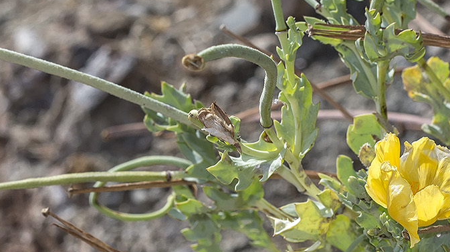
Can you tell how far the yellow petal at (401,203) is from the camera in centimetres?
about 45.6 cm
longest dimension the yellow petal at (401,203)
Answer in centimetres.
about 3.8 cm
